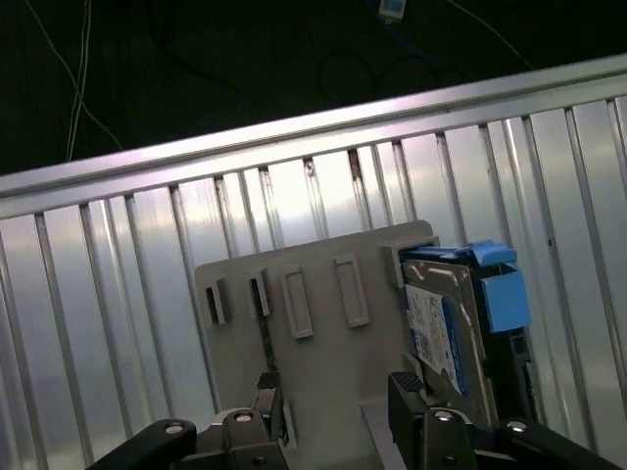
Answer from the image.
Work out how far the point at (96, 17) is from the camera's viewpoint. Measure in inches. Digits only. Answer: 45.3
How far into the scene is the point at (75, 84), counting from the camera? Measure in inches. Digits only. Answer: 45.5
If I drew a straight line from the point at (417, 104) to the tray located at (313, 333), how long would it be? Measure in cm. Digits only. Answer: 22.0
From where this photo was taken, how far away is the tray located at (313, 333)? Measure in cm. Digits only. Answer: 33.1
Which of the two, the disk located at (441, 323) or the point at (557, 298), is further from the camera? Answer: point at (557, 298)
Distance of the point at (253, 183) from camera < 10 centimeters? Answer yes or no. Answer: No
